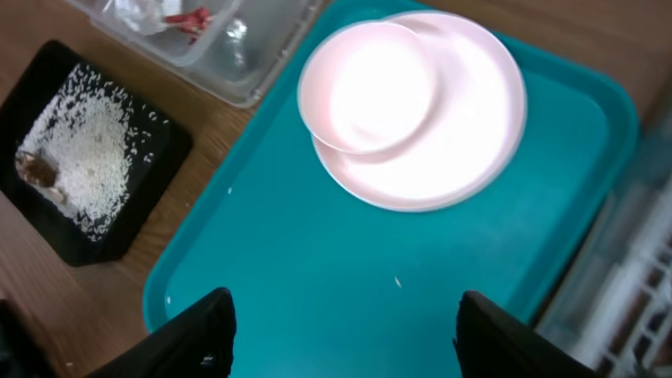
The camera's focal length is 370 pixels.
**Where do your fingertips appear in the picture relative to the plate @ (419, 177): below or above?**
Below.

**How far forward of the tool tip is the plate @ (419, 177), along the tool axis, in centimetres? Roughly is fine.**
22 centimetres.

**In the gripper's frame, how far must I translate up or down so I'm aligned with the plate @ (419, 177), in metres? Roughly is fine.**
0.06 metres down.

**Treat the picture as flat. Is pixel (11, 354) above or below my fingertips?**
Below.

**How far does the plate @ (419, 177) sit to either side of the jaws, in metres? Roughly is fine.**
0.06 metres to the right.

